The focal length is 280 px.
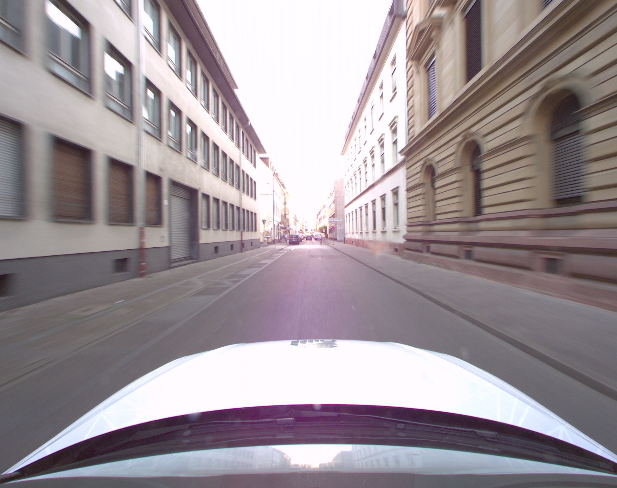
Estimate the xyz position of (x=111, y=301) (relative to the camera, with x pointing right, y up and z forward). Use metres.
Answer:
(-4.70, -1.33, 6.81)

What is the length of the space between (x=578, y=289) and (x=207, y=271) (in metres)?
12.0

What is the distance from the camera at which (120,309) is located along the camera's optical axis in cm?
624

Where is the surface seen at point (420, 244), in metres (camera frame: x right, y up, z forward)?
(5.28, 0.00, 13.20)

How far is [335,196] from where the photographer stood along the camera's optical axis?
61851 millimetres

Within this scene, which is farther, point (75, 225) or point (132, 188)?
point (132, 188)

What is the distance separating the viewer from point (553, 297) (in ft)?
19.0

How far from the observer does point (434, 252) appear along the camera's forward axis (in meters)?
12.0

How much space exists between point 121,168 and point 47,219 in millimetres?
3388

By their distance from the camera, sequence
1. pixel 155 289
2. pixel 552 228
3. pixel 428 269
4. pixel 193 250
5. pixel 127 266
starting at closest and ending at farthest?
pixel 552 228
pixel 155 289
pixel 127 266
pixel 428 269
pixel 193 250

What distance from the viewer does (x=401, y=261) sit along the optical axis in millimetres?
14209

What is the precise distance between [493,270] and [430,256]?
13.8 ft

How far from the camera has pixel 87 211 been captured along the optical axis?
7.82m

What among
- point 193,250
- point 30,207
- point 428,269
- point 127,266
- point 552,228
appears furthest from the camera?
point 193,250

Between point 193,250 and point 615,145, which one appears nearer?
point 615,145

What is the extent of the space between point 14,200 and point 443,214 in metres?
12.9

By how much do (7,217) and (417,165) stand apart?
14551 mm

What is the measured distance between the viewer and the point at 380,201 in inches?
867

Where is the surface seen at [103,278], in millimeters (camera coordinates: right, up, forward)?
(-5943, -972, 8271)

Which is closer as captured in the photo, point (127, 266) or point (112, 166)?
point (112, 166)

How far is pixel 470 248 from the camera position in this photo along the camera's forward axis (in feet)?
30.9

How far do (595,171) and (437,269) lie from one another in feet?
19.6

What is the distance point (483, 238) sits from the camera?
332 inches
